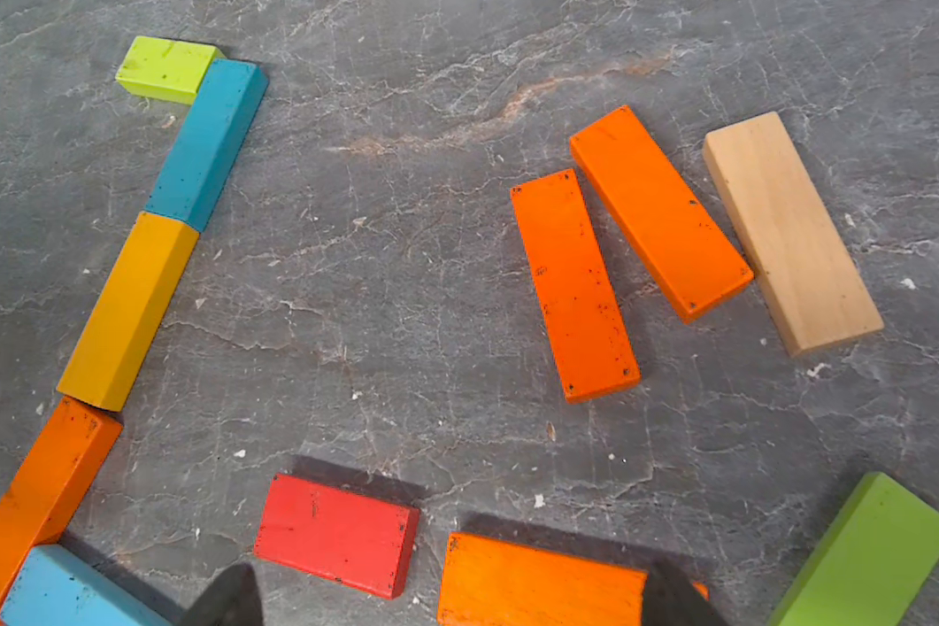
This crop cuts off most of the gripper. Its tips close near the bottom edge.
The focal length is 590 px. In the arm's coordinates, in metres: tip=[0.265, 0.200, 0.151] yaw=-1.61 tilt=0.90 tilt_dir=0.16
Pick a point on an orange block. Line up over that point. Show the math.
Orange block: pixel (542, 606)
Going straight down, the gripper lands at: (542, 582)
Gap right in the image ~ -0.001 m
Gap up in the image ~ -0.007 m
Image right, in the arm's axes = (cos(yaw), sin(yaw)) = (cos(-1.61), sin(-1.61)) = (-0.039, -0.999)
Image up, in the arm's axes = (-sin(yaw), cos(yaw)) = (0.999, -0.039)
Move = gap right * image right + gap up * image up = -0.001 * (-0.039, -0.999) + (-0.007) * (0.999, -0.039) = (-0.007, 0.001) m
New position = tip + move = (0.265, 0.200) + (-0.007, 0.001) = (0.258, 0.201) m
Length of the move = sqrt((-0.007)**2 + 0.001**2) = 0.007 m
Lined up before moving (within 0.02 m)? 0.007 < 0.02, so yes
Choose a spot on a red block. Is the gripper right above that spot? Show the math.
Red block: pixel (334, 535)
Going straight down, the gripper lands at: (542, 582)
Gap right in the image ~ -0.080 m
Gap up in the image ~ 0.015 m
Image right, in the arm's axes = (cos(yaw), sin(yaw)) = (cos(-1.61), sin(-1.61)) = (-0.039, -0.999)
Image up, in the arm's axes = (-sin(yaw), cos(yaw)) = (0.999, -0.039)
Move = gap right * image right + gap up * image up = -0.080 * (-0.039, -0.999) + 0.015 * (0.999, -0.039) = (0.018, 0.079) m
New position = tip + move = (0.265, 0.200) + (0.018, 0.079) = (0.283, 0.279) m
Length of the move = sqrt(0.018**2 + 0.079**2) = 0.081 m
Lined up (within 0.02 m)? 0.081 >= 0.02, so no
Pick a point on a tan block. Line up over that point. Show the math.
Tan block: pixel (787, 232)
Going straight down, the gripper lands at: (542, 582)
Gap right in the image ~ 0.101 m
Gap up in the image ~ 0.116 m
Image right, in the arm's axes = (cos(yaw), sin(yaw)) = (cos(-1.61), sin(-1.61)) = (-0.039, -0.999)
Image up, in the arm's axes = (-sin(yaw), cos(yaw)) = (0.999, -0.039)
Move = gap right * image right + gap up * image up = 0.101 * (-0.039, -0.999) + 0.116 * (0.999, -0.039) = (0.112, -0.105) m
New position = tip + move = (0.265, 0.200) + (0.112, -0.105) = (0.377, 0.095) m
Length of the move = sqrt(0.112**2 + (-0.105)**2) = 0.154 m
Lined up before moving (within 0.02 m)? 0.154 >= 0.02, so no
